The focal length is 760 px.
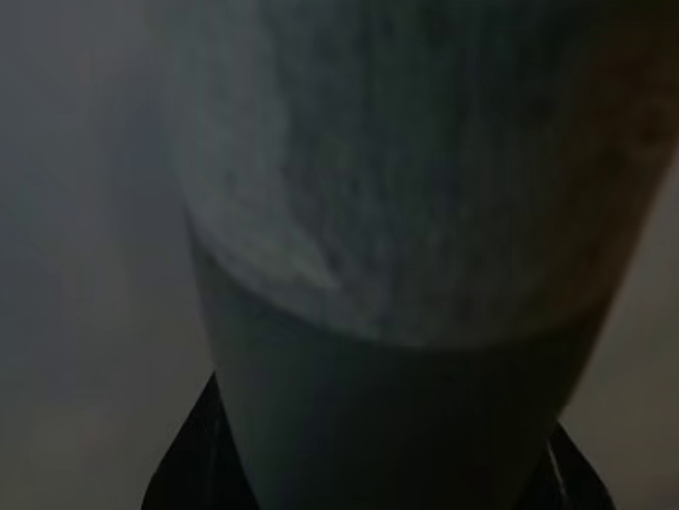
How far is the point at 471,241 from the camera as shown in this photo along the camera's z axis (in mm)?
44

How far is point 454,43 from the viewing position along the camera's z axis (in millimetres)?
40

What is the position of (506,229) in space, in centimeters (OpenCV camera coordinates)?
(1.0, -0.1, 4.4)

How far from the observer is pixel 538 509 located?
71 millimetres

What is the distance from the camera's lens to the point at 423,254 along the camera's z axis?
44 millimetres

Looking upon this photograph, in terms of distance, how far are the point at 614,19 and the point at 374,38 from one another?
0.045 feet

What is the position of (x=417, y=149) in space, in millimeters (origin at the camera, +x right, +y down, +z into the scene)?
(4, -6, 42)

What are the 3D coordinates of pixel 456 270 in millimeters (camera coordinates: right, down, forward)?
(7, 1, 44)

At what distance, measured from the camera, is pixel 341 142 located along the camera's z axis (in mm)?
42

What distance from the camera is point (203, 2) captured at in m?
0.047

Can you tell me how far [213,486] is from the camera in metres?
0.069

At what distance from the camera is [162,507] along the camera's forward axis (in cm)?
7.0

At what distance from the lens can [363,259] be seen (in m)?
0.045
